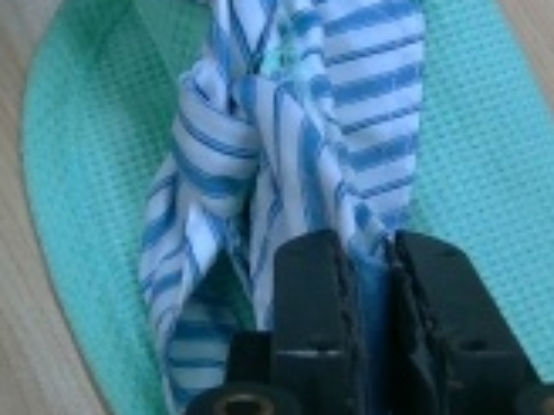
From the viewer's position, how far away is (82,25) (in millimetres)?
183

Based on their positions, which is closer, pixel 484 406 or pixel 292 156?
pixel 484 406

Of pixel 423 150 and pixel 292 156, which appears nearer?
pixel 292 156

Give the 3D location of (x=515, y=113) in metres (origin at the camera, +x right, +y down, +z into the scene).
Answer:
(0.055, -0.022, 0.170)

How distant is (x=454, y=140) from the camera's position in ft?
0.550

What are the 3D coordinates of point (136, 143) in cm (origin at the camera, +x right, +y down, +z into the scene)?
(-3.3, -1.5, 17.4)

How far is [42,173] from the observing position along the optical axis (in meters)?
0.166

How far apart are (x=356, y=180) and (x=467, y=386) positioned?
3.76 inches

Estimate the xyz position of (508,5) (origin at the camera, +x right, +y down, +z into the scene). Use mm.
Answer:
(66, -58, 210)

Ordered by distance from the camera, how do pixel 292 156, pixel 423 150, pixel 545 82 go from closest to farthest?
pixel 292 156 < pixel 423 150 < pixel 545 82

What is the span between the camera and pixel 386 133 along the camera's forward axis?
164 mm

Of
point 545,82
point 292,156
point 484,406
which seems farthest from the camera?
point 545,82

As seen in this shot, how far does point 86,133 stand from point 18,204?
23 millimetres

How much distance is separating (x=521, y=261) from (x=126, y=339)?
0.087 metres

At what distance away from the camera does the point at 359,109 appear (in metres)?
0.163

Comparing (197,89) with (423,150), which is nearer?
(197,89)

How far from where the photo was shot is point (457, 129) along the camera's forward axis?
0.168 m

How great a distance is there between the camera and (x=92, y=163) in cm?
17.0

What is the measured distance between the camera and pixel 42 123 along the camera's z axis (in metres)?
0.171

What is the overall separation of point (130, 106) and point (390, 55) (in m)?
0.062

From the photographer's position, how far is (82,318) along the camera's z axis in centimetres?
15.5

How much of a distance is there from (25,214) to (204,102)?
0.261ft

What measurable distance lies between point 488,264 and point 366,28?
0.059 meters
